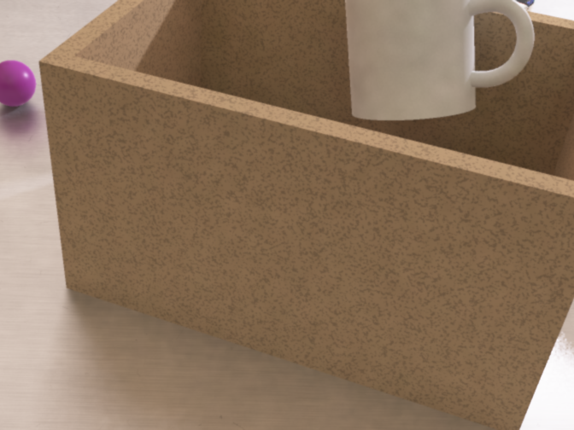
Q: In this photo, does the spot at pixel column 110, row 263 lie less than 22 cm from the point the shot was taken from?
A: Nope
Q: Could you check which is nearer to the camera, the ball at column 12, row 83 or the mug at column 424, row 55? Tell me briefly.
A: The mug.
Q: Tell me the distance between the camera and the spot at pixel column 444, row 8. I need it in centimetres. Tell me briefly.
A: Approximately 48.5 cm.
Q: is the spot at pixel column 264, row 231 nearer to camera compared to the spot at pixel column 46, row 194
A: Yep
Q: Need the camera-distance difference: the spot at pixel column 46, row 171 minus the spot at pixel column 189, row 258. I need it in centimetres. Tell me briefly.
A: About 15.6 cm further away.
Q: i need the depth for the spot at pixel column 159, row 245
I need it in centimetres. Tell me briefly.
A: Its depth is about 49.5 cm.
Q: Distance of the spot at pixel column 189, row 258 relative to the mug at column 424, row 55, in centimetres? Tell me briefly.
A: The distance is about 18.4 cm.
